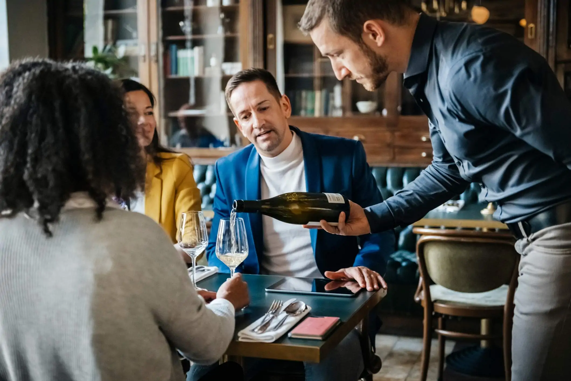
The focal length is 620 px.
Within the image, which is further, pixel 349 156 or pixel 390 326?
pixel 390 326

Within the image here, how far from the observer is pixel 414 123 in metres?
4.30

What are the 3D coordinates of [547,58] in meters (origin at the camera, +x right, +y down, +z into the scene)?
(1.71, -0.86, 4.05)

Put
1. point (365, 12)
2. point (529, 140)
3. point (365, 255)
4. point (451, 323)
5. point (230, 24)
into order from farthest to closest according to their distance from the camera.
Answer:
point (230, 24) → point (451, 323) → point (365, 255) → point (365, 12) → point (529, 140)

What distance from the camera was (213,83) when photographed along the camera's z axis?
4.88 meters

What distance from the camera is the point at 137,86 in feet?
7.34

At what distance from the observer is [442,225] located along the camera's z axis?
3.32 m

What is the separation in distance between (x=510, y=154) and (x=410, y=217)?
43 centimetres

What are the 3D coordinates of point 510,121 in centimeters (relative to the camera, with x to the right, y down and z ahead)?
(45, -14, 123)

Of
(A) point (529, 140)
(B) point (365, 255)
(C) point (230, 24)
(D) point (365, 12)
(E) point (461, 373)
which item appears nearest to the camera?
(A) point (529, 140)

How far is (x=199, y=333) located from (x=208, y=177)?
11.4 feet

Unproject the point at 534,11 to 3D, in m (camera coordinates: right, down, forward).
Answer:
(1.65, -1.18, 4.11)

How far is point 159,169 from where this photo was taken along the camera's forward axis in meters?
2.23

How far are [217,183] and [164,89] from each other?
9.80 ft

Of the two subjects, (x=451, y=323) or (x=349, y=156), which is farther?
(x=451, y=323)

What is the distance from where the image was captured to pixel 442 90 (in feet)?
4.52

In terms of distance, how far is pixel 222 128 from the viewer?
15.9 ft

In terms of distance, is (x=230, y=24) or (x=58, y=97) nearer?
(x=58, y=97)

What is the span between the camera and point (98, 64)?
4957mm

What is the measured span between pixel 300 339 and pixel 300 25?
2.64ft

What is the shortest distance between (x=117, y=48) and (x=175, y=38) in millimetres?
496

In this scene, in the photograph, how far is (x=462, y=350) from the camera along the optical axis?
10.6ft

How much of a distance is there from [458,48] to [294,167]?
84 cm
